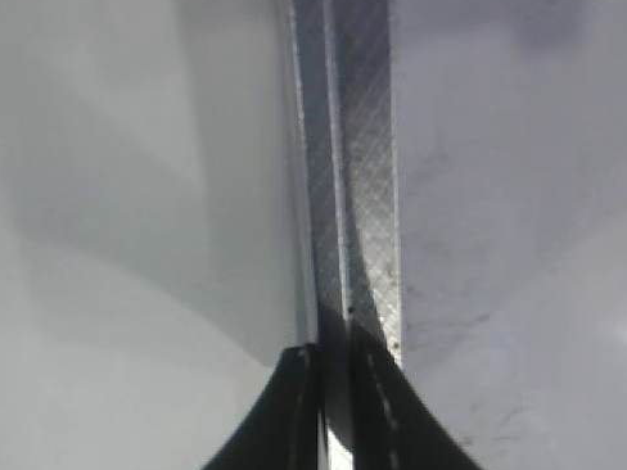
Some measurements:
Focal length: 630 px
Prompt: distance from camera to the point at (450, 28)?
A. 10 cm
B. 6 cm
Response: A

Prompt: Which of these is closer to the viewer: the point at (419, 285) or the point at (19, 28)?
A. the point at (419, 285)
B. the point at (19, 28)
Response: B

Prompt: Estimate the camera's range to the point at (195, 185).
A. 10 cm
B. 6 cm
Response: A

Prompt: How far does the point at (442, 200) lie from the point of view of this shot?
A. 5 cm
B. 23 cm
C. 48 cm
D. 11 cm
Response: D

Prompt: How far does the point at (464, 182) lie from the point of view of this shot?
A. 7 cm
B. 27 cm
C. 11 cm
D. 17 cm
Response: C

